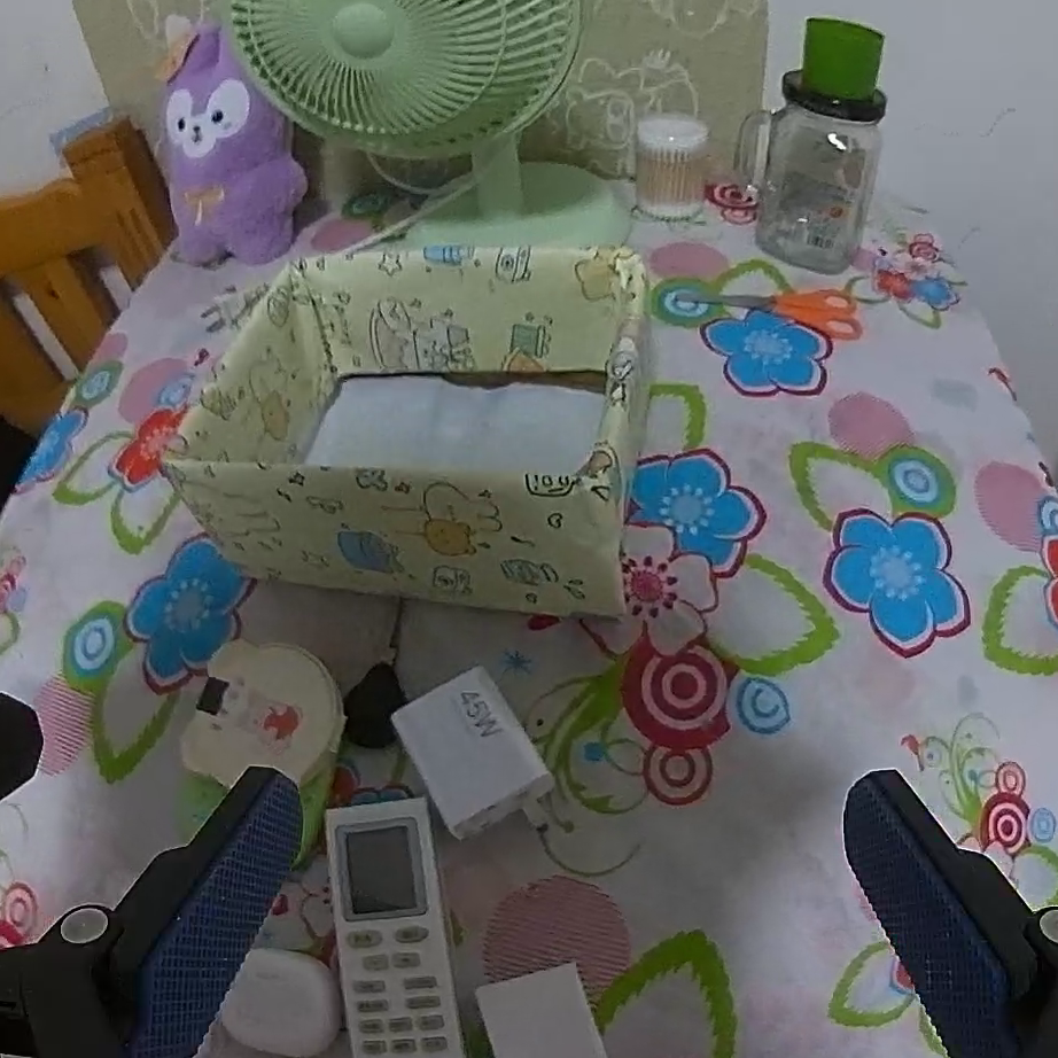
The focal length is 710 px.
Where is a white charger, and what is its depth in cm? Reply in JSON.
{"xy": [476, 761], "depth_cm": 27.1}
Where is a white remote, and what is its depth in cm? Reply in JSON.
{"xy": [381, 849], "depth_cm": 25.9}
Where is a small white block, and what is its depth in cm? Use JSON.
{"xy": [541, 1026], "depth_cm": 21.8}
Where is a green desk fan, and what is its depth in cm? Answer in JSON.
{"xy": [356, 31], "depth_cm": 26.9}
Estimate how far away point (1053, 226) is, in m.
0.514
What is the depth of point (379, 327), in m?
0.365
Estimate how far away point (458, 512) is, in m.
0.259
